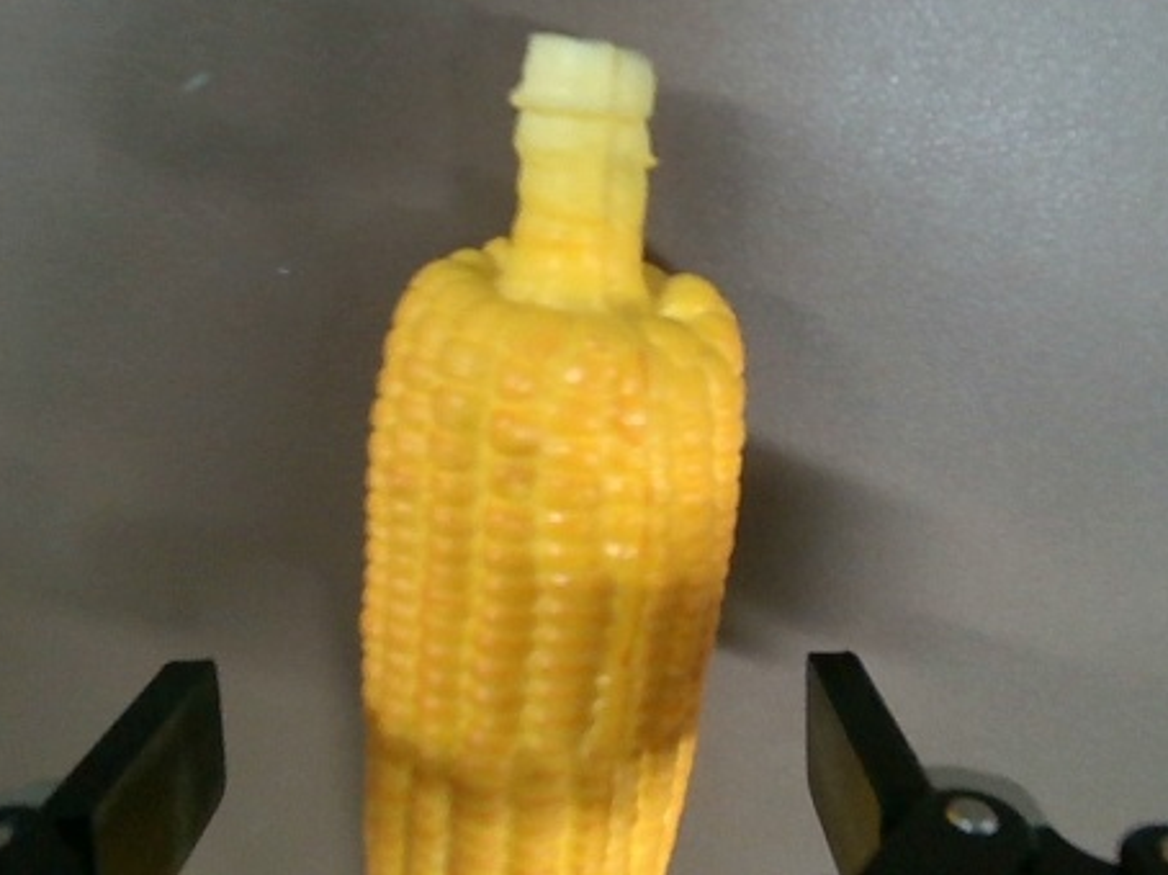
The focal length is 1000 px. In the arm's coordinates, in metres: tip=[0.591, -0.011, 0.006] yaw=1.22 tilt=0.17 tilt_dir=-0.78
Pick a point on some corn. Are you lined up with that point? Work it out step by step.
Corn: pixel (551, 505)
Spot straight below the gripper: (517, 667)
Offset right in the picture ≈ 0.010 m
Offset up in the picture ≈ 0.046 m
Picture right, in the arm's axes = (cos(yaw), sin(yaw)) = (cos(1.22), sin(1.22)) = (0.344, 0.939)
Picture up, in the arm's axes = (-sin(yaw), cos(yaw)) = (-0.939, 0.344)
Move = offset right * picture right + offset up * picture up = 0.010 * (0.344, 0.939) + 0.046 * (-0.939, 0.344) = (-0.040, 0.025) m
Goal = tip + move = (0.591, -0.011) + (-0.040, 0.025) = (0.551, 0.014) m
Length of the move = sqrt((-0.040)^2 + 0.025^2) = 0.047 m
Lined up (within 0.02 m)? 0.047 >= 0.02, so no
